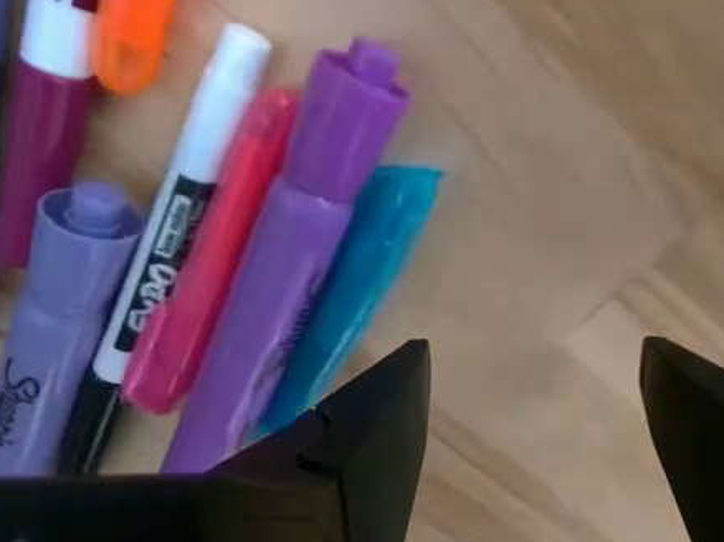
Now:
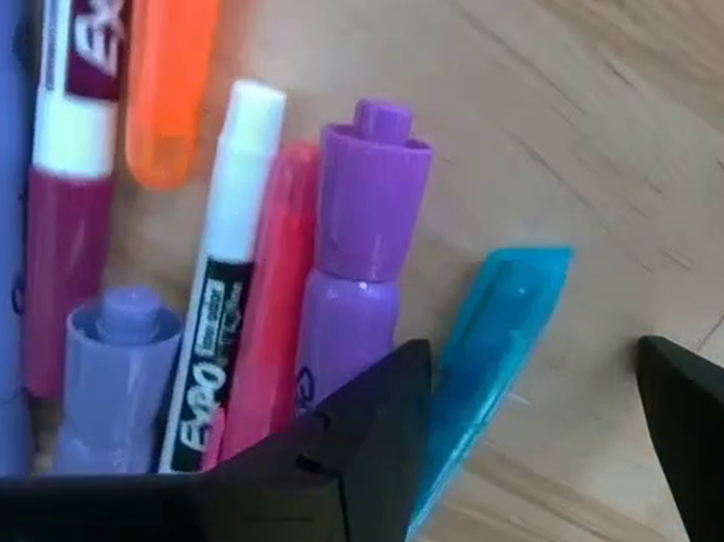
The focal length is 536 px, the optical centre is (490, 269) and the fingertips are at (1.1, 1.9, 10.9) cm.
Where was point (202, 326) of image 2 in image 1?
[164, 232]
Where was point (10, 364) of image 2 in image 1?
out of view
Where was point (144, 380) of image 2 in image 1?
[101, 268]
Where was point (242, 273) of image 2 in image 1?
[205, 192]
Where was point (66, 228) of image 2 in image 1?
[44, 122]
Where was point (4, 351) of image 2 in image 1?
out of view
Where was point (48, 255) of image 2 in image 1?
[26, 144]
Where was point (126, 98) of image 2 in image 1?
[101, 7]
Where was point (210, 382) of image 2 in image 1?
[164, 280]
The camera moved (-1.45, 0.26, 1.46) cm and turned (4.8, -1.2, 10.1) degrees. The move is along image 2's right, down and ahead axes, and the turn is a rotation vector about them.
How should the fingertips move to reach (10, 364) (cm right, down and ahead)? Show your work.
In image 1: out of view, so can't triangulate
Depth by eye ≈ 10.3 cm
Right of the camera = (x − centre x) × depth ÷ focal length = (10 − 490) × 10.3 ÷ 536 = -9.2 cm
Down from the camera = (y − centre y) × depth ÷ focal length = (364 − 269) × 10.3 ÷ 536 = 1.8 cm
From the fingertips = (right, down, depth) − fingertips = (-9.2, 1.8, 10.3) − (1.1, 1.9, 10.9) = (-10.3, -0.1, -0.6) cm
Between the fingers? no
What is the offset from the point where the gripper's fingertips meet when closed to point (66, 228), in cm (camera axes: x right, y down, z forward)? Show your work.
In image 1: (44, 122)
Lens distortion: small
With the camera's turn undone = (44, 122) rotated by (-4.8, 1.2, -10.1) degrees = (54, 248)
Shift in y = 248 − 228 = 20 px
Pixels from centre = 248 − 269 = -21 px
Depth = (focal length × move down − pixels from centre × move ahead) ÷ shift = (536 × 0.26 − (-21) × 1.46) ÷ 20 = (139.36 − (-30.66)) ÷ 20 = 170.02 ÷ 20 = 8.5 cm
Right of the camera = (x − centre x) × depth ÷ focal length = (66 − 490) × 8.5 ÷ 536 = -6.7 cm
Down from the camera = (y − centre y) × depth ÷ focal length = (228 − 269) × 8.5 ÷ 536 = -0.7 cm
From the fingertips = (right, down, depth) − fingertips = (-6.7, -0.7, 8.5) − (1.1, 1.9, 10.9) = (-7.8, -2.6, -2.4) cm
Between the fingers? no
